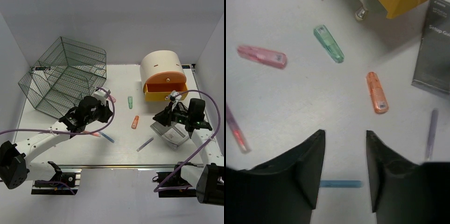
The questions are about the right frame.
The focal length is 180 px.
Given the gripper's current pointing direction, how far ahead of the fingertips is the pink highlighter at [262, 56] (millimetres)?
Something like 205 millimetres.
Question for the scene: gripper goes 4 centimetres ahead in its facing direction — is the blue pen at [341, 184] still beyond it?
No
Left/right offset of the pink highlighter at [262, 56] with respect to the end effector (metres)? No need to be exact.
Something like 0.16 metres to the left.
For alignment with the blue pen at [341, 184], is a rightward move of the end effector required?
No
